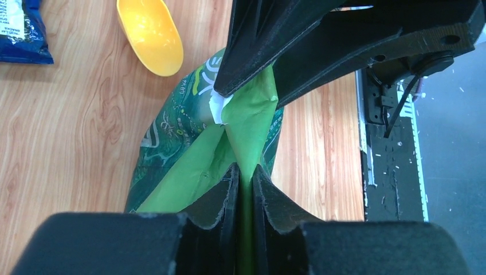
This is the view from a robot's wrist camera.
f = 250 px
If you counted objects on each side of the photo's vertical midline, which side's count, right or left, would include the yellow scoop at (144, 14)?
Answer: left
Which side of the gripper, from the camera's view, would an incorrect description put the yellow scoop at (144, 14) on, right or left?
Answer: right
